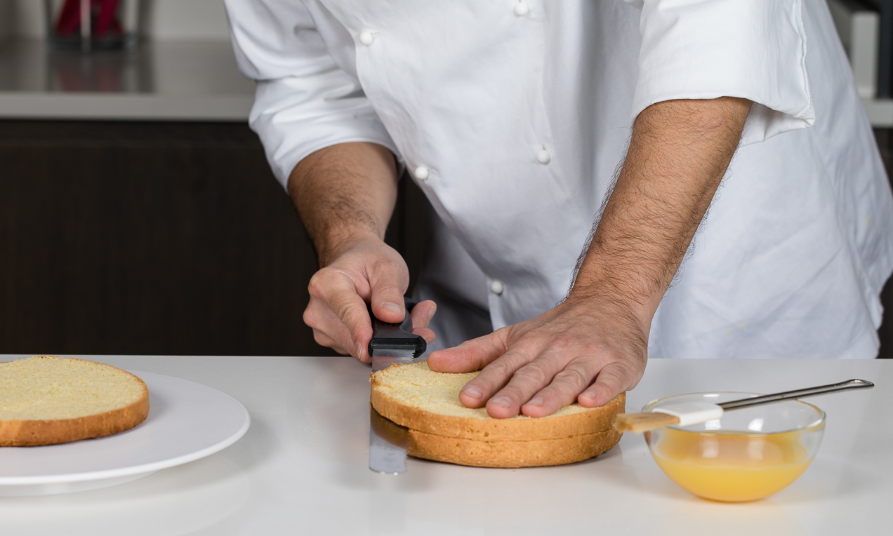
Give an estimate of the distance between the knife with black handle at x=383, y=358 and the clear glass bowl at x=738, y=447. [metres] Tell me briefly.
Estimated: 0.41 meters.
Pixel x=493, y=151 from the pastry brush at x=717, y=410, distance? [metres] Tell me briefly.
0.72 meters
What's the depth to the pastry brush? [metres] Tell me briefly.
1.11 meters from the camera.
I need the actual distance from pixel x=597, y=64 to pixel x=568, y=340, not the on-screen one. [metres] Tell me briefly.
Around 0.55 meters.
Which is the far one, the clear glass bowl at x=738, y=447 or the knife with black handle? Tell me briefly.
The knife with black handle lies farther out.
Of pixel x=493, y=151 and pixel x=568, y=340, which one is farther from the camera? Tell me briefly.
That's pixel x=493, y=151.
